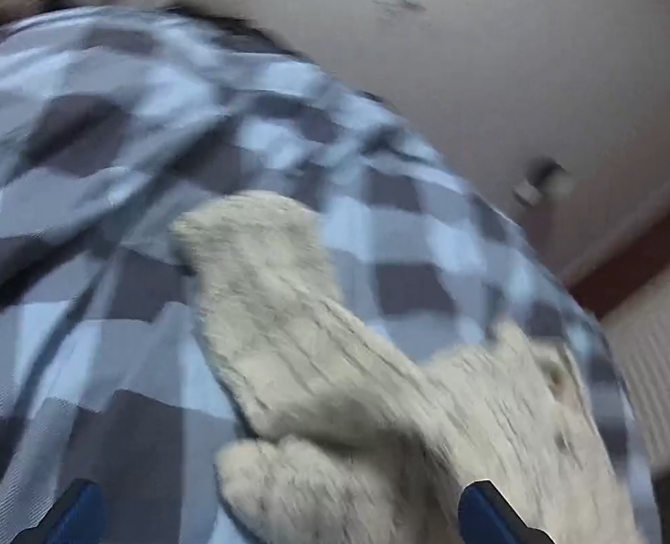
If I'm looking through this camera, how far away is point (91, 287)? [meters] 0.207 meters
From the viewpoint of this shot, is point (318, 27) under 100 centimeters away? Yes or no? No
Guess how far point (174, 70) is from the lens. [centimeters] 31.8 centimeters
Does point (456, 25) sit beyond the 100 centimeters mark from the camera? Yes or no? Yes
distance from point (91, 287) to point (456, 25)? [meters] 2.374 meters
